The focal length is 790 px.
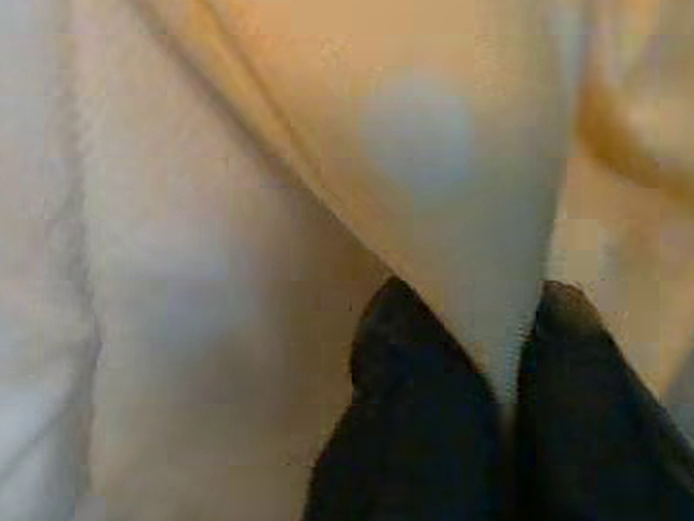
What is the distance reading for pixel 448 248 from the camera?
69mm

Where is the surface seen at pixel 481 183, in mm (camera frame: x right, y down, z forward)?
(12, -7, 68)

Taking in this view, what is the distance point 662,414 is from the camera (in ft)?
0.213

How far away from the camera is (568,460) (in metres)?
0.063

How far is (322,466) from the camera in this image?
0.066 meters

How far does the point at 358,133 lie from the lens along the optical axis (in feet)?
0.228

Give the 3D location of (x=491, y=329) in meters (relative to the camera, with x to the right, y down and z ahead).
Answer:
(0.013, 0.006, 0.070)

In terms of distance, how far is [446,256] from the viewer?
69mm

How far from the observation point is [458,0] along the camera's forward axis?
0.226 feet

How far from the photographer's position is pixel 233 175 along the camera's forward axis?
0.095 meters

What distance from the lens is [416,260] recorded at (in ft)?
0.230

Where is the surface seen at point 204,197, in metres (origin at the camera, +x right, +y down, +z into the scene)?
(-0.017, -0.007, 0.096)
